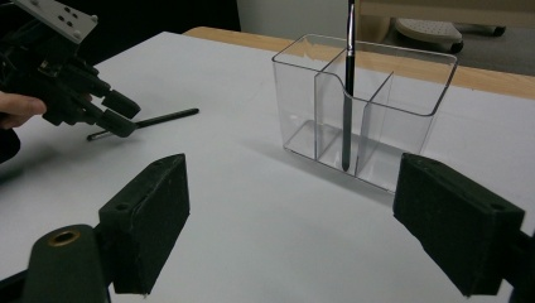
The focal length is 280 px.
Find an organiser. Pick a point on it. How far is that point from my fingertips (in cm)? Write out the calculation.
Where the fingertips would meet: pixel (288, 167), depth ≈ 11.2 cm
Organiser: pixel (404, 76), depth ≈ 22.5 cm
Ahead = object depth - fingertip depth = 22.5 - 11.2 = 11.3 cm
Right of the fingertips ≈ 10.5 cm
Down from the fingertips ≈ -6.8 cm
Distance = √(ahead² + right² + down²) = √(11.3² + 10.5² + (-6.8)²) = 16.9 cm
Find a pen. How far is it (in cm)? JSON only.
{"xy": [157, 120], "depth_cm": 35.7}
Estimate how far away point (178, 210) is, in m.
0.09
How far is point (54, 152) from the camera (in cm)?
34.1
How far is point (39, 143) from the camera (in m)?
0.36
